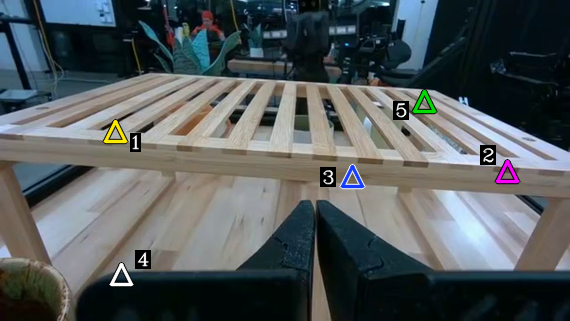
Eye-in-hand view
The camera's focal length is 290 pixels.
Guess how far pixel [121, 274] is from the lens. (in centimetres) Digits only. 3.6
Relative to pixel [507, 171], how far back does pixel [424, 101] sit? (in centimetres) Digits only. 15.5
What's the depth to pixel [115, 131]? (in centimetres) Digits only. 18.7
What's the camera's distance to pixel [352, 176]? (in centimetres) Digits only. 17.8
